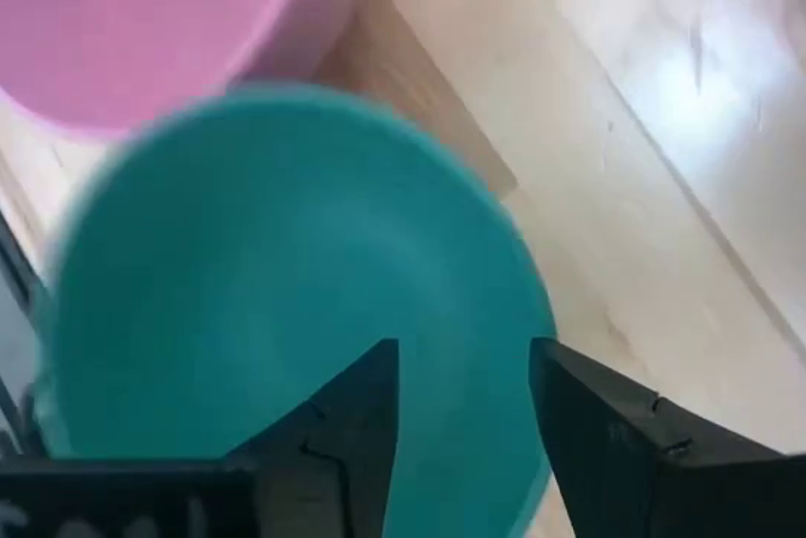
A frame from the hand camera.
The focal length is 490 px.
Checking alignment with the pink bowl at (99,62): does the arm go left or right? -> Left.
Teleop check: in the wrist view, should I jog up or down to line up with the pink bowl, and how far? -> Up 0.066 m.
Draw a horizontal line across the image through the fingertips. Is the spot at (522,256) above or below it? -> Above.
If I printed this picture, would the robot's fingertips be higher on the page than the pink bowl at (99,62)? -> No.
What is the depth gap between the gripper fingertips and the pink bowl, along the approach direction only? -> 0.094 m.
